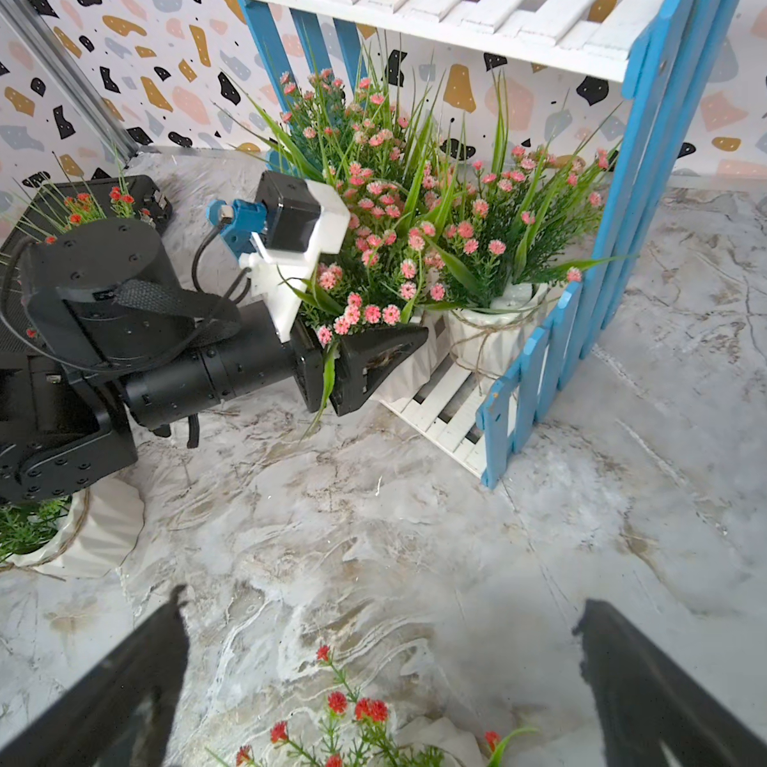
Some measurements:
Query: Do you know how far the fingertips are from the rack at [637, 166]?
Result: 9.2 inches
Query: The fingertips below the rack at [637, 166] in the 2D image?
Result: yes
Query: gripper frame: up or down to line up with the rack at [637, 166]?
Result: up
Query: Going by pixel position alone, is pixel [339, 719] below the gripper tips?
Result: yes
